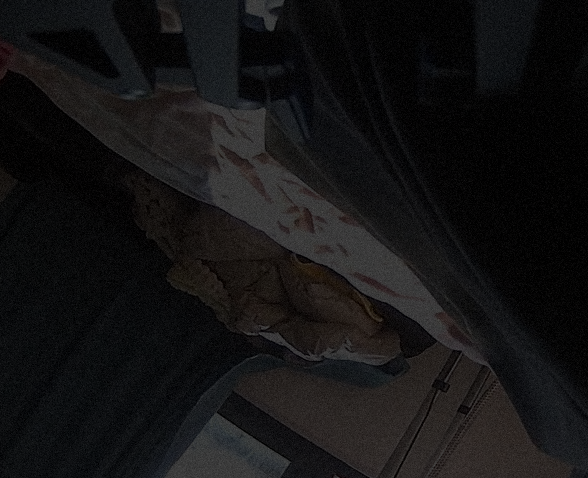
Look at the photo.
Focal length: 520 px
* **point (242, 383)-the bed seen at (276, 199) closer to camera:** the bed seen at (276, 199)
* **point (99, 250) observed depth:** 1.82 metres
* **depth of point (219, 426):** 1.83 metres
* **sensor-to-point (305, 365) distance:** 1.58 metres
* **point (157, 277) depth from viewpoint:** 1.77 metres
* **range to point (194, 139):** 0.59 metres
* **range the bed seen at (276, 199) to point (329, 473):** 1.47 metres
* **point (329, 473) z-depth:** 1.74 metres
